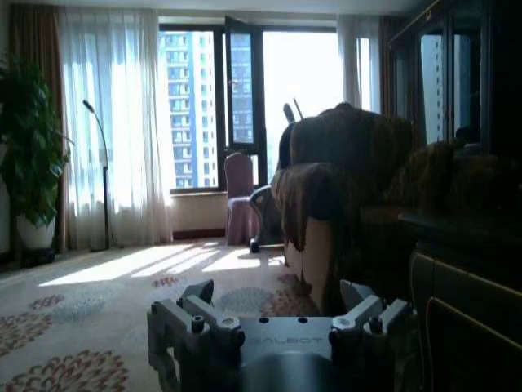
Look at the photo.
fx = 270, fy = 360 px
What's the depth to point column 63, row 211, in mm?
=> 3363 mm.
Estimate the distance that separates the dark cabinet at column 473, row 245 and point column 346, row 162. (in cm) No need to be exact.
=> 121 cm.
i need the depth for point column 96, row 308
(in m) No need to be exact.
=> 1.76 m.
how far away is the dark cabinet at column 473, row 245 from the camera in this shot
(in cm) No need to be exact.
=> 70 cm.
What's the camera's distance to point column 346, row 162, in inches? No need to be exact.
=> 74 in.
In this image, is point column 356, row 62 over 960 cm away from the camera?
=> No.
